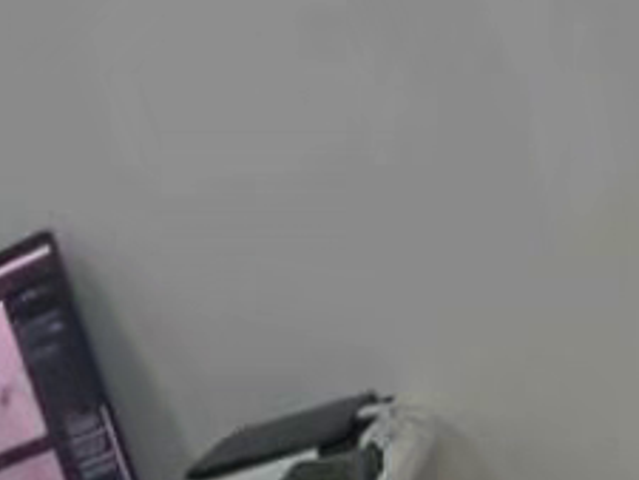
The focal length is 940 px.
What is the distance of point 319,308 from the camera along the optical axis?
0.763 metres

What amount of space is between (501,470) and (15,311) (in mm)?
426

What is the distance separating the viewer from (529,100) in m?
0.660

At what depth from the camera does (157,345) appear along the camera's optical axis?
831 mm

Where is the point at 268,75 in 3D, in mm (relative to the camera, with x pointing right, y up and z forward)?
(-35, 125, 738)

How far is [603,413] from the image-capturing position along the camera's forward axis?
687mm

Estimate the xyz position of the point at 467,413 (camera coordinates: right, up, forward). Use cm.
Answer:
(11.7, -13.7, 73.2)

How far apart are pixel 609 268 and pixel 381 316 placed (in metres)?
0.184

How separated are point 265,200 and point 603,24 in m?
0.296

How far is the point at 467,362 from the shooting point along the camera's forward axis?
2.369 feet

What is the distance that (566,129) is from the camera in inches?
25.73

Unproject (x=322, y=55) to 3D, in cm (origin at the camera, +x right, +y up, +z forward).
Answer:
(0.5, 13.8, 71.7)

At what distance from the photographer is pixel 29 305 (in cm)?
84.6

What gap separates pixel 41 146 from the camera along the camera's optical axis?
832mm

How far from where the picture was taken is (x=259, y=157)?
755 millimetres

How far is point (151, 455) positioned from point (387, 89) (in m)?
0.388

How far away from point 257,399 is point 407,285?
0.559 feet

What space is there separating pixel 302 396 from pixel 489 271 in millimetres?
195
